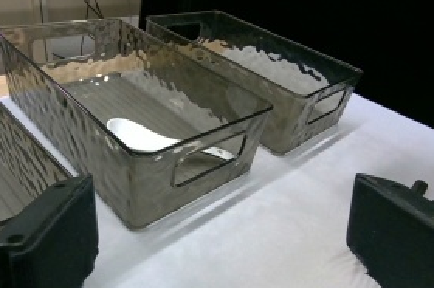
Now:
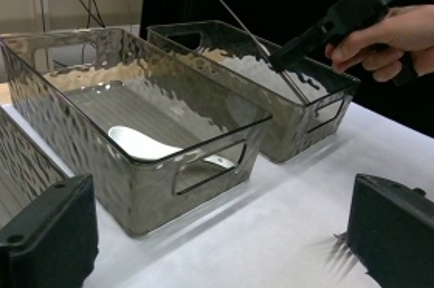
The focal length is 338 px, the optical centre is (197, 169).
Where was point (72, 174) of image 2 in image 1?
[70, 167]
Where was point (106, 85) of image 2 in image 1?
[104, 77]
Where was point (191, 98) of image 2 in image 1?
[191, 89]
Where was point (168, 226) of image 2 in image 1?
[167, 219]
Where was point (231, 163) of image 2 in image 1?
[231, 155]
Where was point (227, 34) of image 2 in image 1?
[227, 25]
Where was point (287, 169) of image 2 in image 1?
[288, 161]
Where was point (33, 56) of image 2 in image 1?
[30, 47]
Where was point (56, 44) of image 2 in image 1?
[54, 34]
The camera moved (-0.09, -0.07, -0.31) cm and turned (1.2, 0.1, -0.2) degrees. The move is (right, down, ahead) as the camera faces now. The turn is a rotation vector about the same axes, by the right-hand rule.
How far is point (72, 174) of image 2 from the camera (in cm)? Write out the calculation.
Same point in image 1: (70, 167)
Lens distortion: small
With the camera's turn undone = (70, 167) rotated by (-1.2, -0.1, 0.2) degrees = (69, 174)
Shift in x = 69 − 72 = -3 px, too small to triangulate
Depth ≈ 31.7 cm
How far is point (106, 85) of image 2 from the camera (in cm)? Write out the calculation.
Same point in image 1: (104, 77)
Lens distortion: small
With the camera's turn undone = (104, 77) rotated by (-1.2, -0.1, 0.2) degrees = (104, 84)
Shift in x = 104 − 106 = -2 px, too small to triangulate
Depth ≈ 46.9 cm
